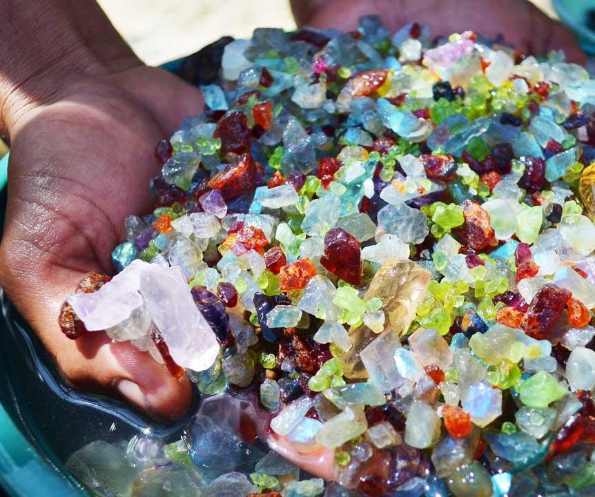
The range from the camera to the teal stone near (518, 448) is 269mm.
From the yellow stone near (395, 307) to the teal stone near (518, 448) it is 52mm.
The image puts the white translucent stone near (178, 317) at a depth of 280mm.
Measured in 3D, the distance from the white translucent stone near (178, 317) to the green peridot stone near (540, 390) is 101mm.
